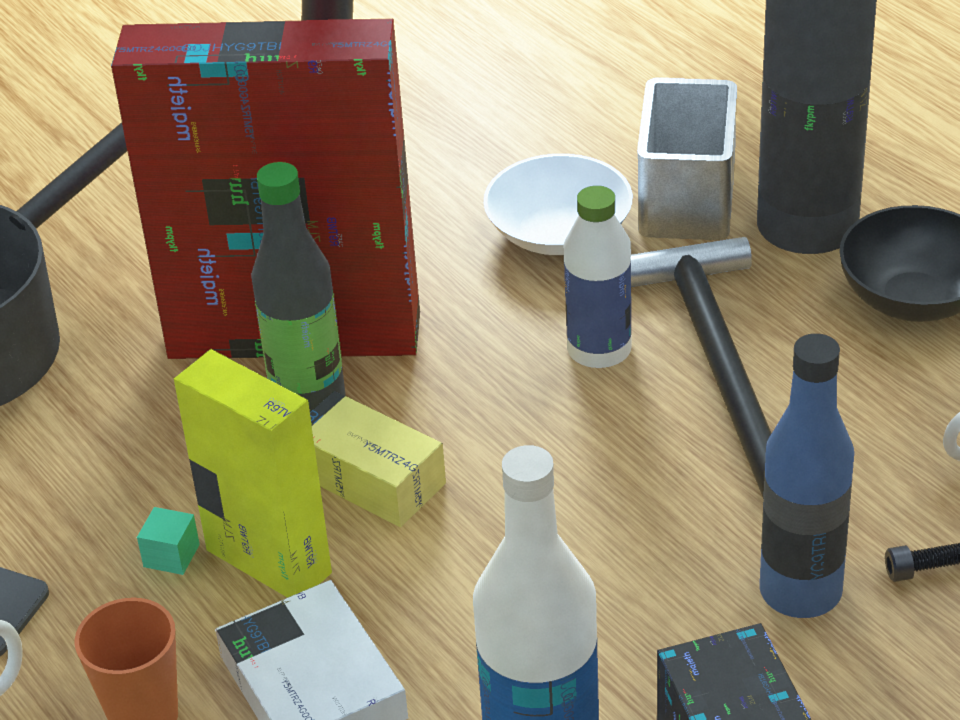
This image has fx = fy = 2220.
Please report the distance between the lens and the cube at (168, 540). Around 1.63 m
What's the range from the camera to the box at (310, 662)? Around 1.54 m
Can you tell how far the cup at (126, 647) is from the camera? Around 1.54 m
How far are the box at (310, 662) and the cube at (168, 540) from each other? Around 0.17 m
